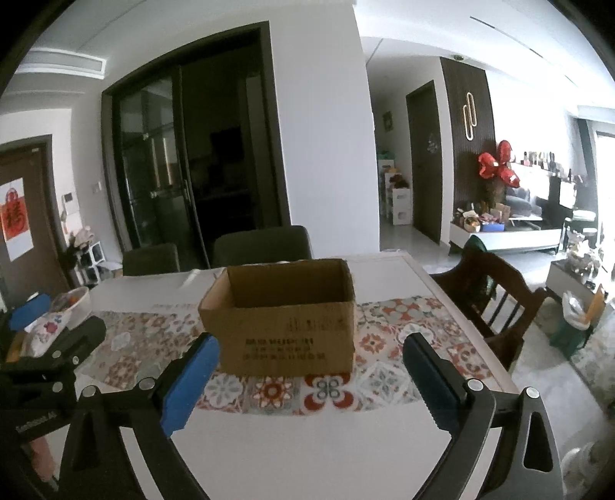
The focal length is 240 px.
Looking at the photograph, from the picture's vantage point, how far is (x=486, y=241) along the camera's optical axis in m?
1.95

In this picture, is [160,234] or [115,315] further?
[160,234]

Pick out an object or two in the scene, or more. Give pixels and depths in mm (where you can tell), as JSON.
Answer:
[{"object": "bare white table", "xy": [308, 442], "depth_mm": 256}, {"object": "box", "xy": [285, 331], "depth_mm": 324}, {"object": "wooden chair", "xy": [496, 292]}]

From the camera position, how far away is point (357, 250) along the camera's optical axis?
1.64 metres

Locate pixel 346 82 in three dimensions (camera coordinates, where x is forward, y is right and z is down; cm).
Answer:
(116.8, 22.6, -115.3)

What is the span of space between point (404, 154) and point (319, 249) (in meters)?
2.80

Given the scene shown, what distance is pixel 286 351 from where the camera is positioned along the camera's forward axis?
343mm

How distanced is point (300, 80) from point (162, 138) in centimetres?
111.3

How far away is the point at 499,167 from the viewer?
1.83 meters

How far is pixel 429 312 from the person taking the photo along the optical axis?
1.591 ft

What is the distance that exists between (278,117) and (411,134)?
8.609 ft

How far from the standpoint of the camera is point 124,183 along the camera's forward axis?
146.3cm

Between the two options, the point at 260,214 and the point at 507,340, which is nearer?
the point at 507,340

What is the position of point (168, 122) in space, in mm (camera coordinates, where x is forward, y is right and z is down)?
(1318, -1085, -1080)

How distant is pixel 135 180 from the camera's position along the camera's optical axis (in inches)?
58.57

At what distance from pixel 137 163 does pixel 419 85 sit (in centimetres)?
332.7

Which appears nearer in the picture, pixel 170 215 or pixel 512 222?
pixel 170 215

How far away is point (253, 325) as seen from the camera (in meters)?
0.32
